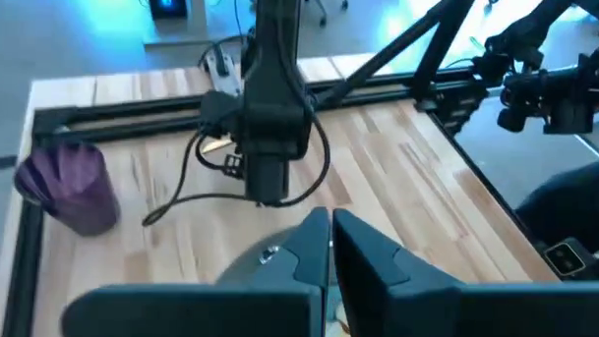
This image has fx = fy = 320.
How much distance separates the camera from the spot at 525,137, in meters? 2.057 meters.
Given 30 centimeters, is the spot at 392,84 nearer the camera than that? No.
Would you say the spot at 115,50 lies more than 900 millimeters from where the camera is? Yes.
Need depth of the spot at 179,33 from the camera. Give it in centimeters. 220.3 centimeters.
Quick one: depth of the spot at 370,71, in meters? 0.623 meters.
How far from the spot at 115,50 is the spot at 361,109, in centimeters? 195.4 centimeters.
